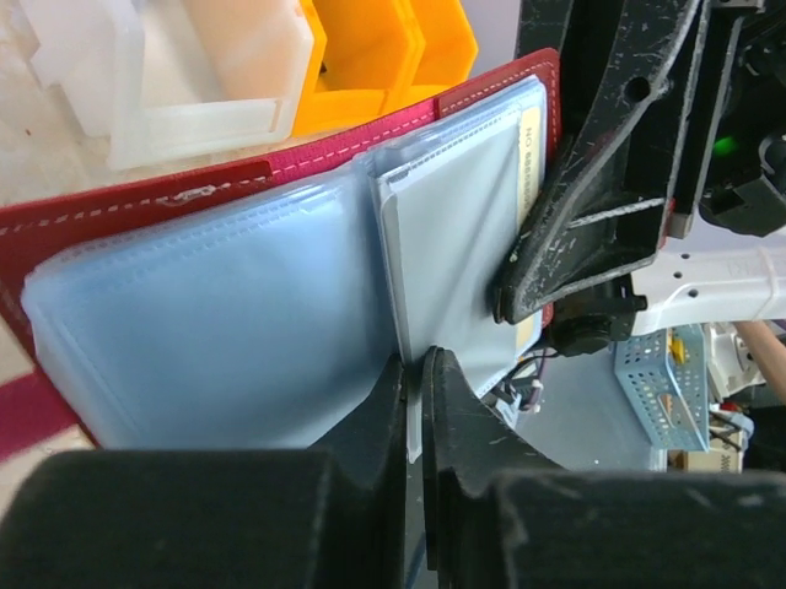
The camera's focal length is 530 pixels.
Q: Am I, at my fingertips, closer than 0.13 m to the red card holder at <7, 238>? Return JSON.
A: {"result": true}
